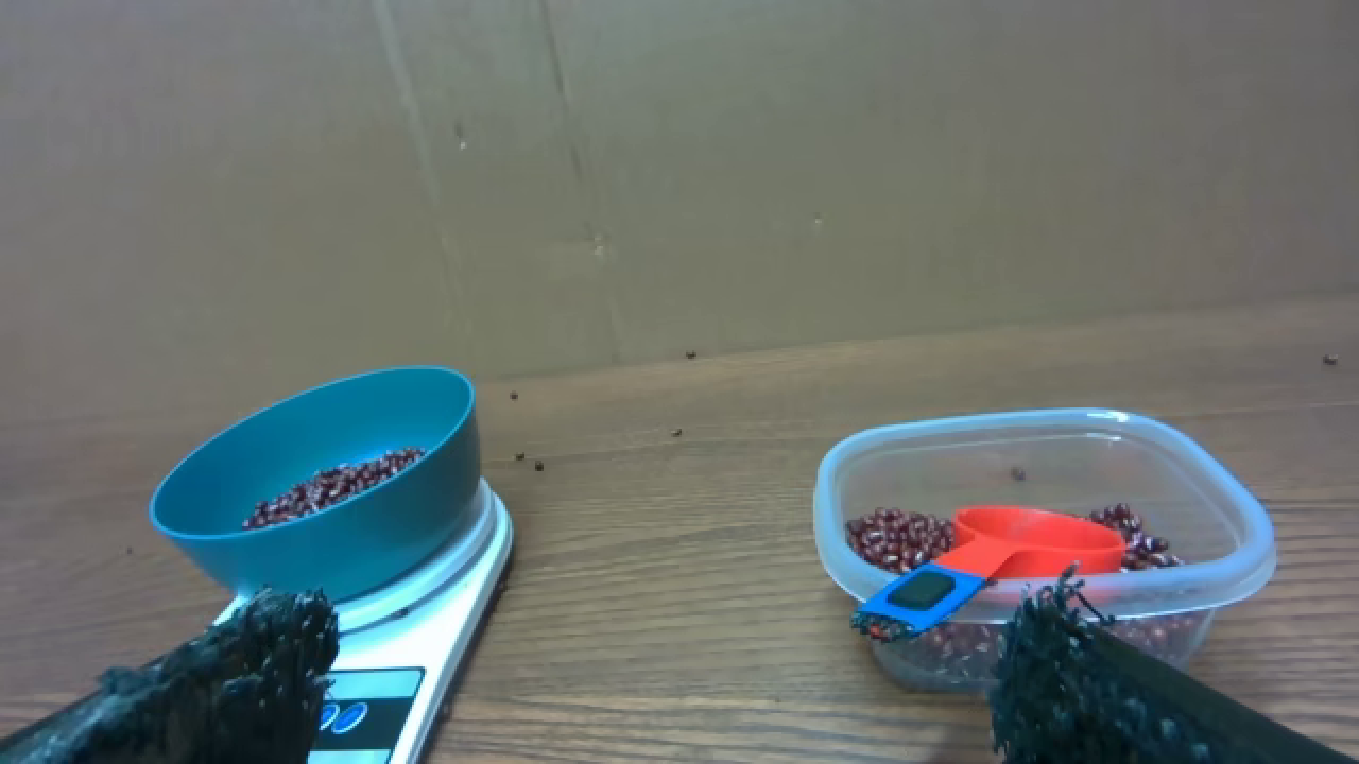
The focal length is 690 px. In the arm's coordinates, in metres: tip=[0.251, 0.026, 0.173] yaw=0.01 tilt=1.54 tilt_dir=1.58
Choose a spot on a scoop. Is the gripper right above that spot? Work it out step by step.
Scoop: at (1064, 540)
Where the gripper would land: below the picture
Gap right in the picture ≈ 0.140 m
Gap up in the picture ≈ 0.154 m
Picture right, in the arm's axes = (cos(yaw), sin(yaw)) = (cos(0.01), sin(0.01)) = (1.000, 0.010)
Picture up, in the arm's axes = (-sin(yaw), cos(yaw)) = (-0.010, 1.000)
Move = gap right × picture right + gap up × picture up = 0.140 × (1.000, 0.010) + 0.154 × (-0.010, 1.000) = (0.138, 0.155) m
New position = tip + move = (0.251, 0.026) + (0.138, 0.155) = (0.389, 0.181) m
Length of the move = √(0.138² + 0.155²) = 0.208 m
Lined up (within 0.02 m)? 0.208 ≥ 0.02, so no
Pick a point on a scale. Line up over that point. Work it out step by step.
Scale: at (413, 624)
Where the gripper would land: below the picture
Gap right in the picture ≈ -0.161 m
Gap up in the picture ≈ 0.184 m
Picture right, in the arm's axes = (cos(yaw), sin(yaw)) = (cos(0.01), sin(0.01)) = (1.000, 0.010)
Picture up, in the arm's axes = (-sin(yaw), cos(yaw)) = (-0.010, 1.000)
Move = gap right × picture right + gap up × picture up = -0.161 × (1.000, 0.010) + 0.184 × (-0.010, 1.000) = (-0.163, 0.182) m
New position = tip + move = (0.251, 0.026) + (-0.163, 0.182) = (0.088, 0.208) m
Length of the move = √((-0.163)² + 0.182²) = 0.244 m
Lined up to begin with (within 0.02 m)? 0.244 ≥ 0.02, so no
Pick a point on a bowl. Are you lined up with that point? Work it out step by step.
Bowl: at (342, 550)
Where the gripper would land: below the picture
Gap right in the picture ≈ -0.175 m
Gap up in the picture ≈ 0.180 m
Picture right, in the arm's axes = (cos(yaw), sin(yaw)) = (cos(0.01), sin(0.01)) = (1.000, 0.010)
Picture up, in the arm's axes = (-sin(yaw), cos(yaw)) = (-0.010, 1.000)
Move = gap right × picture right + gap up × picture up = -0.175 × (1.000, 0.010) + 0.180 × (-0.010, 1.000) = (-0.177, 0.178) m
New position = tip + move = (0.251, 0.026) + (-0.177, 0.178) = (0.074, 0.204) m
Length of the move = √((-0.177)² + 0.178²) = 0.251 m
Lined up (within 0.02 m)? 0.251 ≥ 0.02, so no
